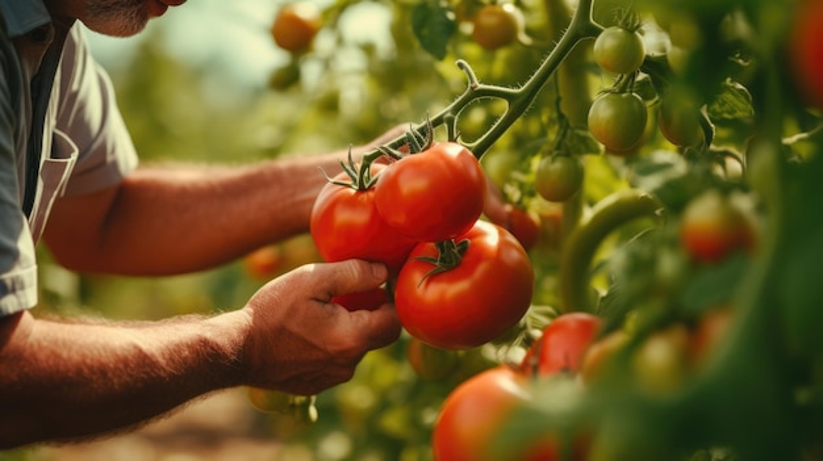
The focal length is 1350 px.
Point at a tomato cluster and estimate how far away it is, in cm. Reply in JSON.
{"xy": [429, 244], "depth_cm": 98.9}
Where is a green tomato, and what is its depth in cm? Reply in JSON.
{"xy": [618, 121], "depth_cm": 99.2}
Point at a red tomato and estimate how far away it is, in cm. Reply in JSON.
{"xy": [466, 290], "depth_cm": 94.6}
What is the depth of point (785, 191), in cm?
67.7
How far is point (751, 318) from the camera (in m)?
0.66
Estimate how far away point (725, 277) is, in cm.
68.5
